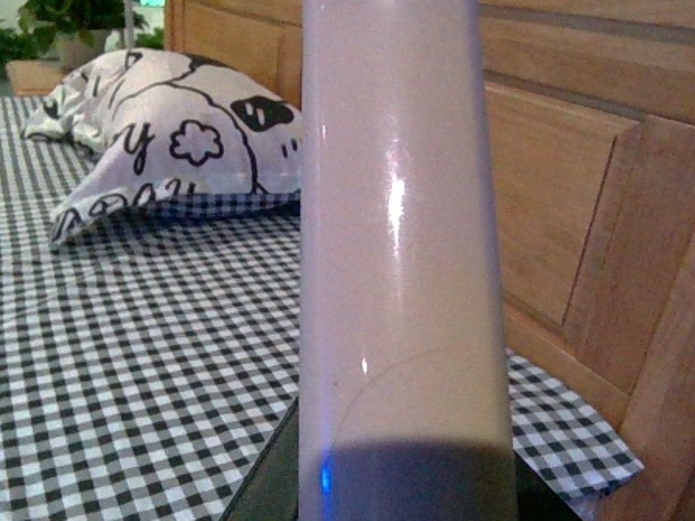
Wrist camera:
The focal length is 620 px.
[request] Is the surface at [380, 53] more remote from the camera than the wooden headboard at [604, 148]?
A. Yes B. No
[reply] B
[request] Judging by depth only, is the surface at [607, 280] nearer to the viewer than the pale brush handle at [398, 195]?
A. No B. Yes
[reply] A
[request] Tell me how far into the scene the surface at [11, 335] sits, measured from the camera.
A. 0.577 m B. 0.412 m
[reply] A
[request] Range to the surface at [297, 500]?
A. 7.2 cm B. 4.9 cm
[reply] A
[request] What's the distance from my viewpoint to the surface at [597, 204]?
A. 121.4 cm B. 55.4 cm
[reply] B
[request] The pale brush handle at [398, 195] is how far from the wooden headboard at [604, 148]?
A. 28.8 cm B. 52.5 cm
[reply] B
